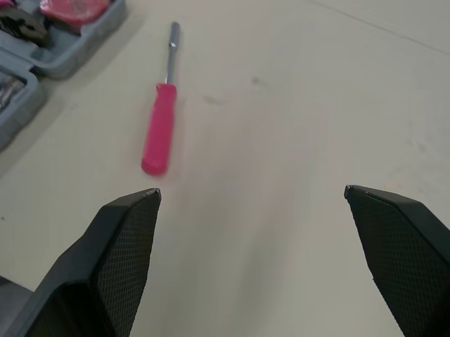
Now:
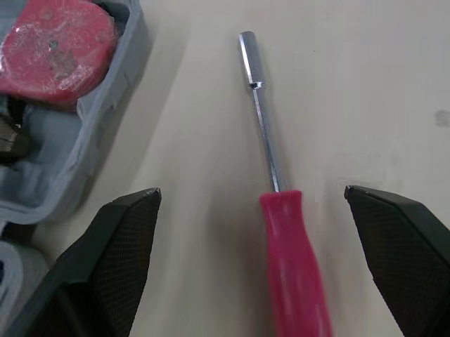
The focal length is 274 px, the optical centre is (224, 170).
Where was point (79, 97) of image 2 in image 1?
[83, 25]
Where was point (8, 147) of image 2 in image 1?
[41, 36]
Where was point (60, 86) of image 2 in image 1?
[75, 16]
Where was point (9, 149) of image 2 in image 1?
[41, 37]
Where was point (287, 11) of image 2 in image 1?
[203, 19]
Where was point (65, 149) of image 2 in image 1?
[67, 49]
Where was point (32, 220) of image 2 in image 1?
[46, 67]
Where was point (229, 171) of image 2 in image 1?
[149, 80]
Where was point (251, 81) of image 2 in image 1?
[169, 43]
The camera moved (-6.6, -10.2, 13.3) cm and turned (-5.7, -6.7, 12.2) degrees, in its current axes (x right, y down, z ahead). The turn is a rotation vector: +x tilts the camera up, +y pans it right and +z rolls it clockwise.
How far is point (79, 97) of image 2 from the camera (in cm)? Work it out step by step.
Same point in image 1: (83, 25)
Lens distortion: small
Corrected for the turn = (83, 25) rotated by (5.7, 6.7, -12.2) degrees = (86, 29)
Disparity in y = 29 - 97 = -68 px
Pixels from centre = 29 - 170 = -141 px
Depth = (focal length × move down - pixels from centre × move ahead) / disparity = (274 × (-10.2) - (-141) × 13.3) / (-68) = (-2794.8 - (-1875.3)) / (-68) = -919.5 / (-68) = 13.5 cm
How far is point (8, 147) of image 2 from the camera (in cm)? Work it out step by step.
Same point in image 1: (41, 36)
Lens distortion: small
Corrected for the turn = (41, 36) rotated by (5.7, 6.7, -12.2) degrees = (51, 50)
Disparity in y = 50 - 147 = -97 px
Pixels from centre = 50 - 170 = -120 px
Depth = (focal length × move down - pixels from centre × move ahead) / disparity = (274 × (-10.2) - (-120) × 13.3) / (-97) = (-2794.8 - (-1596)) / (-97) = -1198.8 / (-97) = 12.4 cm
